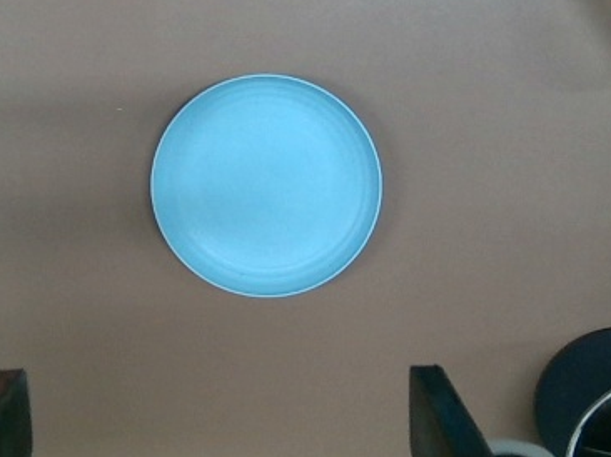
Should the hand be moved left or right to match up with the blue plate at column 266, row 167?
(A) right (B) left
A
